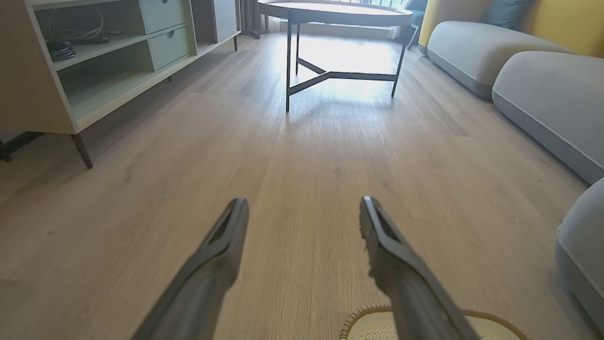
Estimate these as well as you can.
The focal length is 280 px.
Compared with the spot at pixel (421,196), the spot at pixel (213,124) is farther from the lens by 0.39 metres.
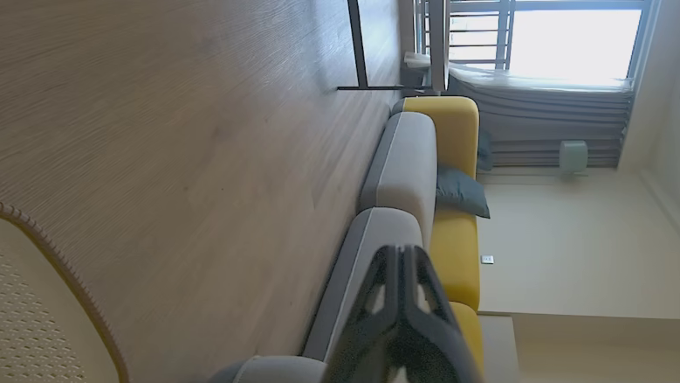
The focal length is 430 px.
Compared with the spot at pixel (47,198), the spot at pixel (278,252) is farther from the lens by 0.67 metres.
